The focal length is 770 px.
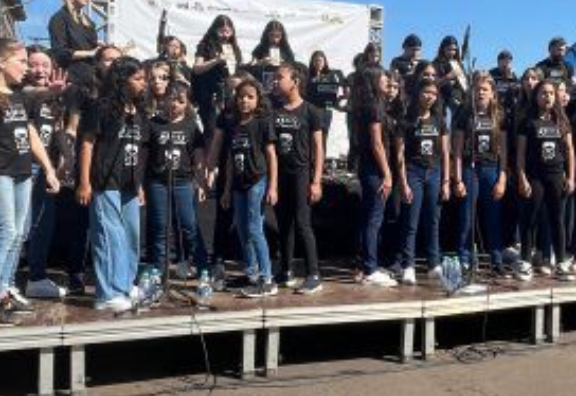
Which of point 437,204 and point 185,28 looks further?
point 185,28

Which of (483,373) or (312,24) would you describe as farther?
(312,24)

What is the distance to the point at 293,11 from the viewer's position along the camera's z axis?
12472 millimetres

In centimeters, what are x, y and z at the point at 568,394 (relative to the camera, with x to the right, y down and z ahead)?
(195, 138, 517)

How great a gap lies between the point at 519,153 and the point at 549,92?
2.11 feet

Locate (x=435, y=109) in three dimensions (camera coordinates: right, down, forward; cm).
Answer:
(136, -82, 704)

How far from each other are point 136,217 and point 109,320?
3.11 feet

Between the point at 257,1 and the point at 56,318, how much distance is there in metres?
7.86

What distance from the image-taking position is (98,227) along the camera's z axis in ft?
19.3

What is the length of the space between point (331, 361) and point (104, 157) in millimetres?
2329

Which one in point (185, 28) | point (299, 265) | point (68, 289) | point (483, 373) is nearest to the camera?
point (483, 373)

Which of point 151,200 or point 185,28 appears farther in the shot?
point 185,28

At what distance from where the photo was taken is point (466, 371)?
5800 millimetres

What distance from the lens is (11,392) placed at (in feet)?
18.6

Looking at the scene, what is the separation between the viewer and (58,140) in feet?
23.0

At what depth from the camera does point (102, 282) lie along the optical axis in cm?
582

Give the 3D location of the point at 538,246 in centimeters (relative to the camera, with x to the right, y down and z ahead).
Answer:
(270, 52, 805)

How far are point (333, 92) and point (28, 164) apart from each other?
438 centimetres

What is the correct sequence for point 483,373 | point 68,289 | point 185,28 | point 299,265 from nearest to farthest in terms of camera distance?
1. point 483,373
2. point 68,289
3. point 299,265
4. point 185,28

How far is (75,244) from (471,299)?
334cm

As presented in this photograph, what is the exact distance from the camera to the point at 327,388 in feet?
18.0

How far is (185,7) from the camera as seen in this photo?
12.0 m

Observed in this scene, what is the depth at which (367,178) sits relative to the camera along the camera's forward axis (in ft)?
22.4
